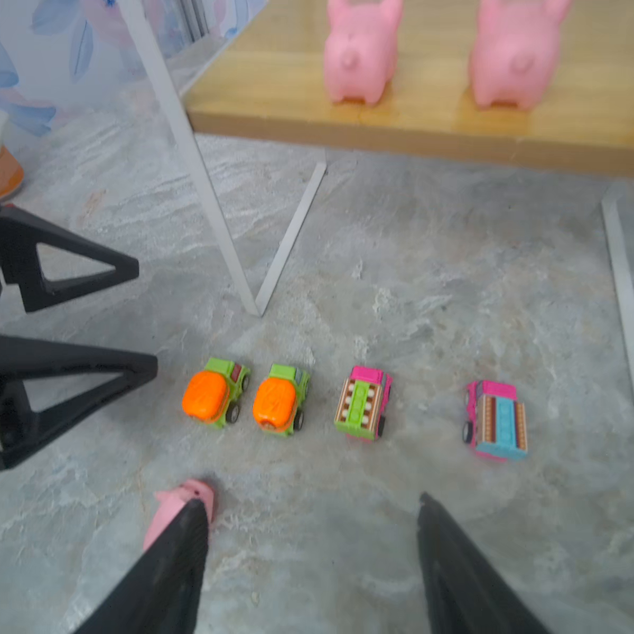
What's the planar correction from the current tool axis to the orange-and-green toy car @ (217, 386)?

left: 6.0 cm and down: 5.6 cm

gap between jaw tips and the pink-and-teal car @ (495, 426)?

~15.6 cm

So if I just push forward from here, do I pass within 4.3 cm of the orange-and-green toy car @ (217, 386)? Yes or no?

no

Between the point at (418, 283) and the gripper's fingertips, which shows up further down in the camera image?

the gripper's fingertips

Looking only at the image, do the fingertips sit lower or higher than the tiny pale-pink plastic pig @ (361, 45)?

lower

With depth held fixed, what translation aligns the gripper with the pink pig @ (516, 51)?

right: 7.5 cm and up: 11.0 cm

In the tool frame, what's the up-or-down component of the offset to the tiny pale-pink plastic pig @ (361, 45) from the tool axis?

up: 11.4 cm

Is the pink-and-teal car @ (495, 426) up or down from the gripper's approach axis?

down

